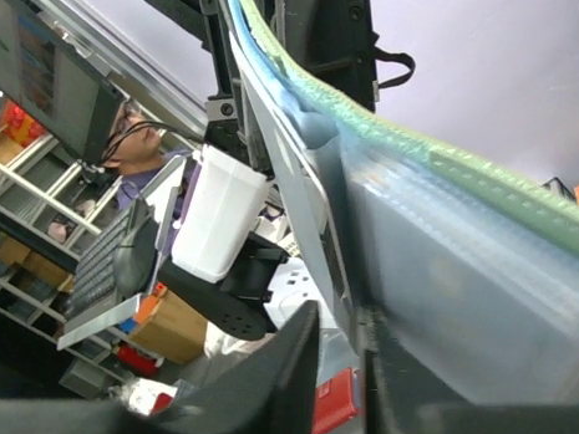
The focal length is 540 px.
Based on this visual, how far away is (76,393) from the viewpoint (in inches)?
173.75

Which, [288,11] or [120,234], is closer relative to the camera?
[288,11]

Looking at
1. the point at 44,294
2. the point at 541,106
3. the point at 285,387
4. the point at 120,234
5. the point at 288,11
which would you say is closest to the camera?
the point at 285,387

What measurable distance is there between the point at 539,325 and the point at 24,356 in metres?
4.818

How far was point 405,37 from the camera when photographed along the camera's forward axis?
0.644 m

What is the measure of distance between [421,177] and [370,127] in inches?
0.61

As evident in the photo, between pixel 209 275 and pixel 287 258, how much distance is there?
0.081 meters

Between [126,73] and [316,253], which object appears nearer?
[316,253]

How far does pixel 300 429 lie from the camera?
9.5 centimetres

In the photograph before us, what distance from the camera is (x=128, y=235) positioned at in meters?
0.642

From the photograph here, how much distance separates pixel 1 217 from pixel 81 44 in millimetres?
4030

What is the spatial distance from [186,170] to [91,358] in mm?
4326

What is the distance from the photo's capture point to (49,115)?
0.796m

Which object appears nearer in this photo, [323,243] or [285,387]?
[285,387]

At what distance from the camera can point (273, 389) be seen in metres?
0.084

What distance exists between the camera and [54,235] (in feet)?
14.263

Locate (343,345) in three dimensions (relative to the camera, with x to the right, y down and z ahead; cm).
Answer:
(9.1, 21.4, 88.1)

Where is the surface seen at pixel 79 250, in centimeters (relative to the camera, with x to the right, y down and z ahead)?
(-159.7, 26.7, 436.5)

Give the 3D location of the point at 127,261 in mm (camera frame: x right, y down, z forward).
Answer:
(-173, 50, 611)

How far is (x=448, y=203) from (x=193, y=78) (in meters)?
0.688

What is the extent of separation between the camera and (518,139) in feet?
2.244

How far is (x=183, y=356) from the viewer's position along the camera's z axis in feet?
13.875

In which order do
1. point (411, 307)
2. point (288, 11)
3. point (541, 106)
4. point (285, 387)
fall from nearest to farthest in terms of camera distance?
point (285, 387) → point (411, 307) → point (288, 11) → point (541, 106)
